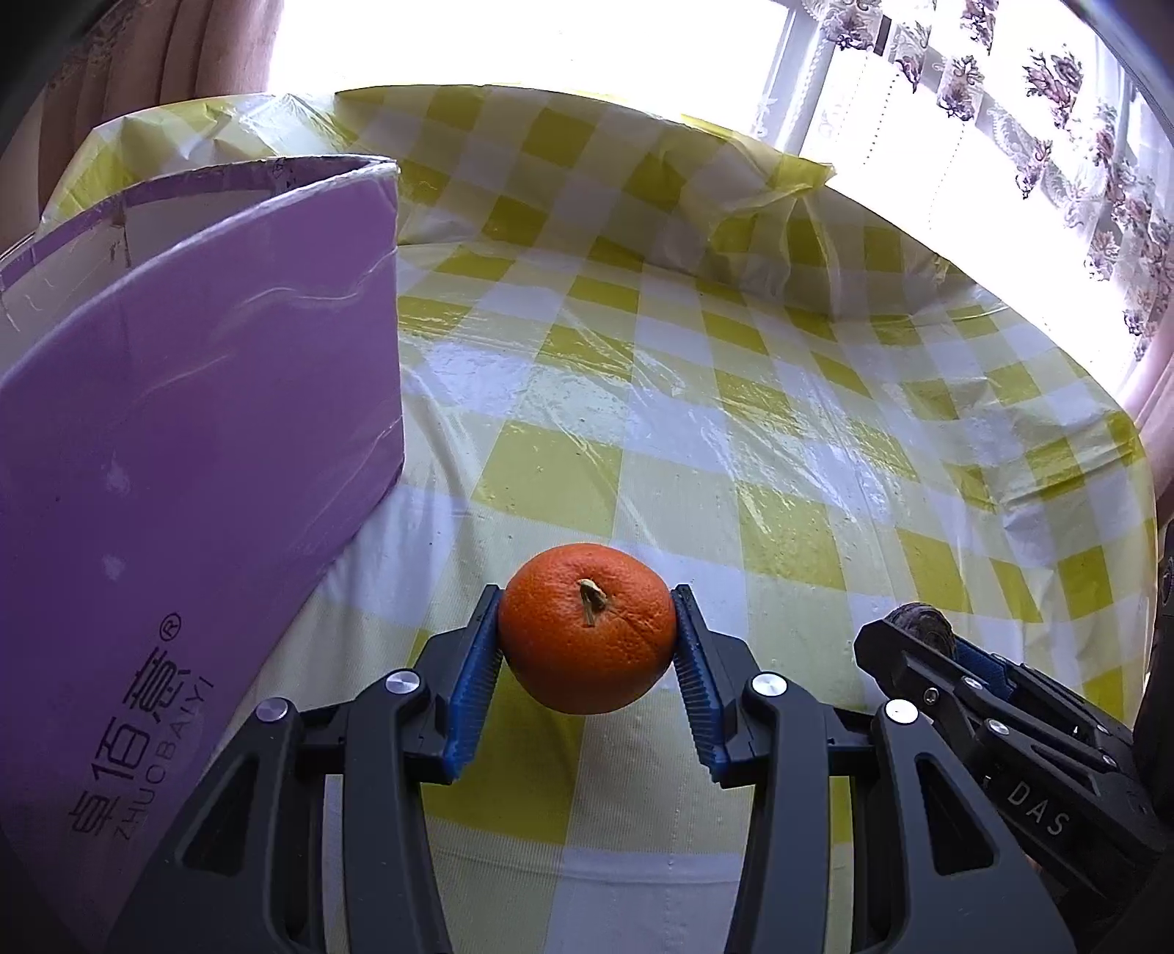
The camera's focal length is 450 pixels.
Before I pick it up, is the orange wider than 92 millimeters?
no

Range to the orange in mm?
about 95 millimeters

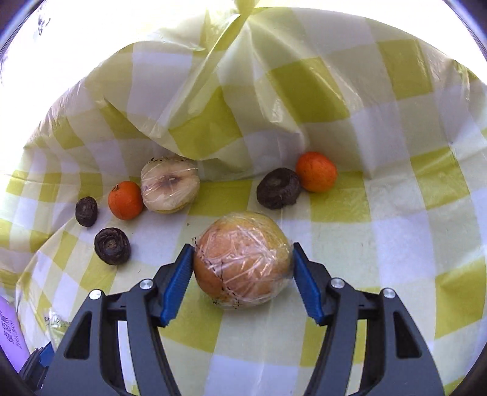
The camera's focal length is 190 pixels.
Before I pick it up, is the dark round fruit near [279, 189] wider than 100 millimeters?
no

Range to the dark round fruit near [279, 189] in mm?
about 164 millimeters

